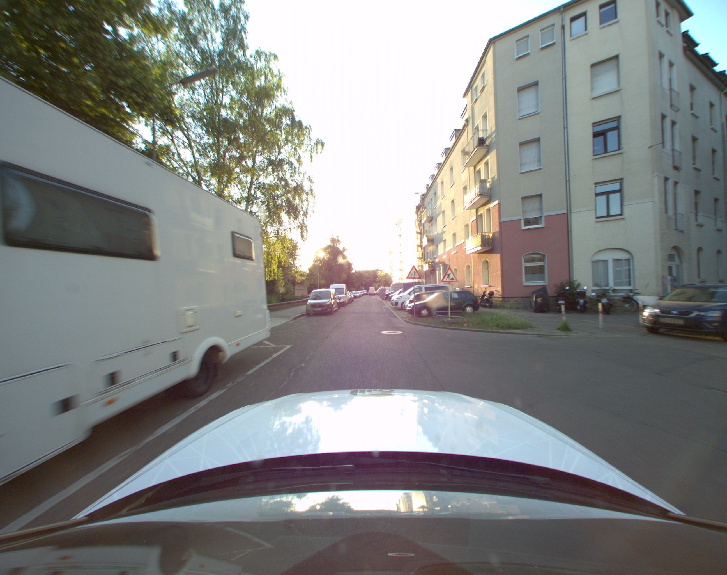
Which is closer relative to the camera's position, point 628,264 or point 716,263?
point 628,264

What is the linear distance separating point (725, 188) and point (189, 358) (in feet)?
109

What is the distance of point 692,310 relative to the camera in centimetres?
755

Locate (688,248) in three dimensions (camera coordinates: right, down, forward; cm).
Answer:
(1841, -214, 1564)

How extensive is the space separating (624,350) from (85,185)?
9.96 meters

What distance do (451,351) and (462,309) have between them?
8.80m

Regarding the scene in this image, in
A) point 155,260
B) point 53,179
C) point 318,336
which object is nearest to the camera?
point 53,179

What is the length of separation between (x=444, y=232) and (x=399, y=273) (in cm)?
3366

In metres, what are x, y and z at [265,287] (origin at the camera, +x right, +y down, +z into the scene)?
(-2.45, 0.03, 6.43)

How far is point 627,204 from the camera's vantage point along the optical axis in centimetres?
1463

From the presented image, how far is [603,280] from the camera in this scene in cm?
1549

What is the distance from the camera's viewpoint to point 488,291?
65.0 ft

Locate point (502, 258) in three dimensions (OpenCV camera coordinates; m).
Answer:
(8.70, -1.78, 17.69)

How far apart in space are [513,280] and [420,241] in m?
28.3

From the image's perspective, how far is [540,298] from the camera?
14671 millimetres

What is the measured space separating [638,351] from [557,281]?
437 inches

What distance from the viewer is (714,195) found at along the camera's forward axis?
1841 centimetres

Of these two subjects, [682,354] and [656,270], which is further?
[656,270]

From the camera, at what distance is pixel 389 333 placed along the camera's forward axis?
32.0ft

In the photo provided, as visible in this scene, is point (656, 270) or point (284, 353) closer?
point (284, 353)

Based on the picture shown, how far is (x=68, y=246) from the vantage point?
2422 mm

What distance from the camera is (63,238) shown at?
2381mm

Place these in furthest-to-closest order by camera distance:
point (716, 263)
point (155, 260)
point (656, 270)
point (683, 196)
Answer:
1. point (716, 263)
2. point (683, 196)
3. point (656, 270)
4. point (155, 260)
